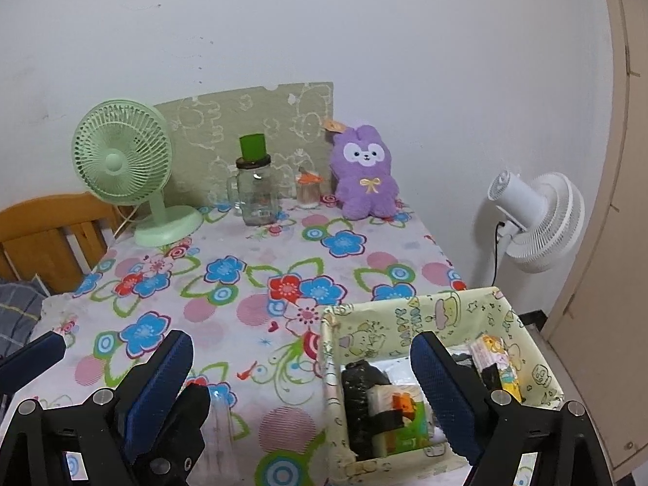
width of the purple plush toy (centimetres):
11.8
the white fan observed depth (centimetres):
56.7
dist the purple plush toy located at (366, 188) to the white fan located at (545, 210) (centimetres):
48.5
